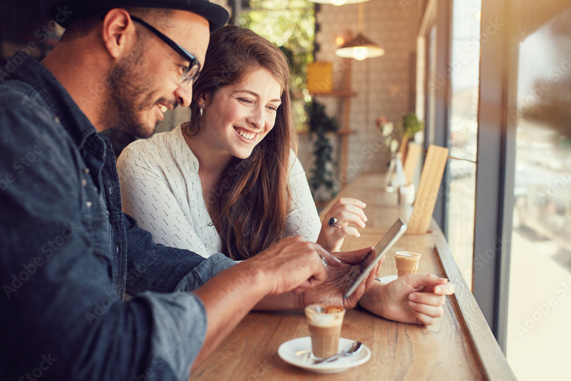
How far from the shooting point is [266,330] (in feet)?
3.83

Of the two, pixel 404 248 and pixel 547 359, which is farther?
pixel 404 248

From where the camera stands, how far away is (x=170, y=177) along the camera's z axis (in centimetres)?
173

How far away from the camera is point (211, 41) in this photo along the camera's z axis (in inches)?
72.5

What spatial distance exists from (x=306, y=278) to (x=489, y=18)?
164 cm

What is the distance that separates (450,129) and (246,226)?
9.13 feet

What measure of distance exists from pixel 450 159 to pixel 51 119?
129 inches

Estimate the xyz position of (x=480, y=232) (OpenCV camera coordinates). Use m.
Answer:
(0.86, 0.18, 2.13)

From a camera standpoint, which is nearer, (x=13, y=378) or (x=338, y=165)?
(x=13, y=378)

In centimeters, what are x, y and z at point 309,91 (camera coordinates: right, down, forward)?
(36, -149, 724)

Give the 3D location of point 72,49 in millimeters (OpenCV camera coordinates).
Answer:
(-444, -293, 999)

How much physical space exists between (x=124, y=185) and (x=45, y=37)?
7.51 m

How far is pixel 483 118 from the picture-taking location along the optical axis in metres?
2.08

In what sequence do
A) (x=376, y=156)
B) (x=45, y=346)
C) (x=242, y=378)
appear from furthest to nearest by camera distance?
(x=376, y=156) → (x=242, y=378) → (x=45, y=346)

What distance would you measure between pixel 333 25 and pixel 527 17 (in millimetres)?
5723

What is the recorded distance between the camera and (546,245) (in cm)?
172

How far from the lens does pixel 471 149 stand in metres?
2.76

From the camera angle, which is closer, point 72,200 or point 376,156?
point 72,200

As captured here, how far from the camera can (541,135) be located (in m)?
1.75

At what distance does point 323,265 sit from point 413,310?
293 millimetres

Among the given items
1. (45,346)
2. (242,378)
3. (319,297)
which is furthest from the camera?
(319,297)

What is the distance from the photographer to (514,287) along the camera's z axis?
2078 millimetres

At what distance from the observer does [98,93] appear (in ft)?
3.32
